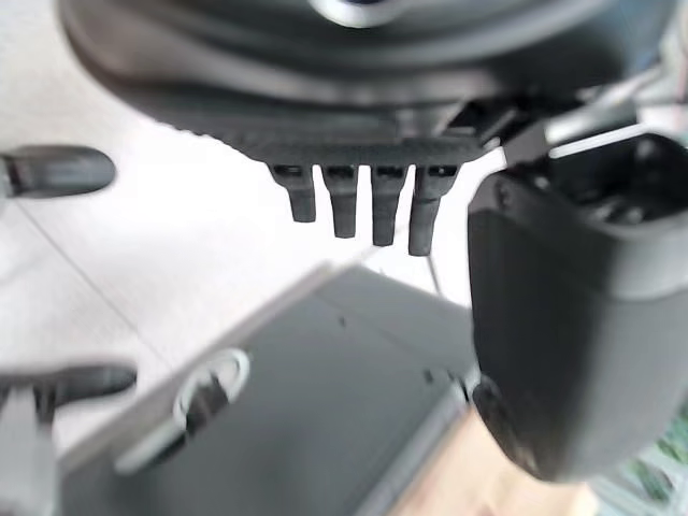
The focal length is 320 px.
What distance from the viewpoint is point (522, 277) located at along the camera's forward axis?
0.243 ft

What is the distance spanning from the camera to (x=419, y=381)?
1.303ft

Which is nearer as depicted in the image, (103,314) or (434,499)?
(434,499)

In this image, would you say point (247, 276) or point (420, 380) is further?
point (247, 276)

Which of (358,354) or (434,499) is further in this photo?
(358,354)

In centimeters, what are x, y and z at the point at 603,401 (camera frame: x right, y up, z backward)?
(5.3, -2.9, -7.2)

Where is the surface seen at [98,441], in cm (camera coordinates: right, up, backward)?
(-39.2, -25.9, -49.4)

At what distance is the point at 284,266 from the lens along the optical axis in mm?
633

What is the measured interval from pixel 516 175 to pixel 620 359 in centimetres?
4.2

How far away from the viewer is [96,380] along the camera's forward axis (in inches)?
17.11

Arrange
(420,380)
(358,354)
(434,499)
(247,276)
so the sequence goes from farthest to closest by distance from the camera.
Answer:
(247,276) > (358,354) > (420,380) > (434,499)

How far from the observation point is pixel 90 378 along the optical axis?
0.43 metres

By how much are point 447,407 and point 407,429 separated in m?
0.05

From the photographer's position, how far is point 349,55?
0.05 m

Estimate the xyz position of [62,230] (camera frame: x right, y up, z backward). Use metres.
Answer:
(-0.390, 0.049, -0.434)

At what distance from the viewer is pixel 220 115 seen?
0.198 feet

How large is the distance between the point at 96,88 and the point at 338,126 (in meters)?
0.53

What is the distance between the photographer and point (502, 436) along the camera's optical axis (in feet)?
0.33

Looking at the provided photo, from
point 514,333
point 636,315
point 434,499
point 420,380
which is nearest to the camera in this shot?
point 636,315

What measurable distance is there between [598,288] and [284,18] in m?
0.07

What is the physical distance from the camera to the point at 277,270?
2.056ft

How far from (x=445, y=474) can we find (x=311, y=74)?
0.40 metres

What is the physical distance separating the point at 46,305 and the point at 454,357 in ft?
1.77
